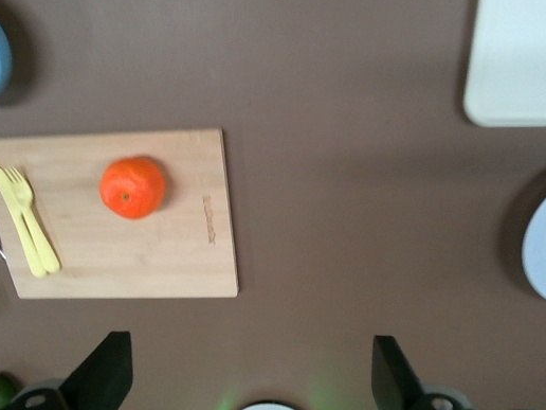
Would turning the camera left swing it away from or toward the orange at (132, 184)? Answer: toward
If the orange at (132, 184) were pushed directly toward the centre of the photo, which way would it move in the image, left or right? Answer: right
